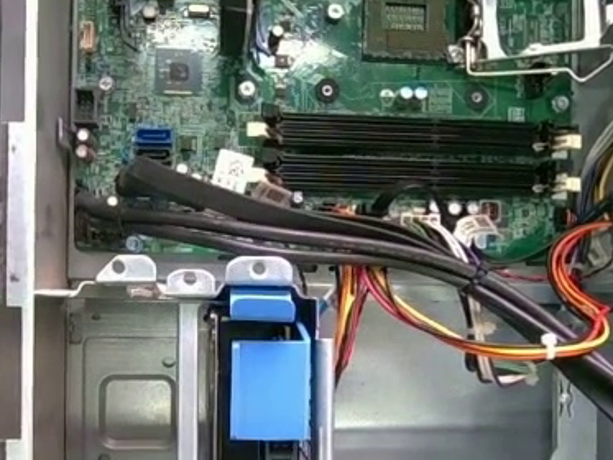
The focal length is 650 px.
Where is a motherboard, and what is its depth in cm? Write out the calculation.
Location: (268, 51)
Endpoints: (75, 74), (570, 78)
Size in the image = √((570 - 75)² + (78 - 74)²) = 495 px
True size ≈ 24.3 cm
Distance = focal length × true size / size in the image = 650 × 24.3 / 495 = 31.9 cm
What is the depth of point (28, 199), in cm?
15.6
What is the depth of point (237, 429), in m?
0.17
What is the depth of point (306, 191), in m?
0.31
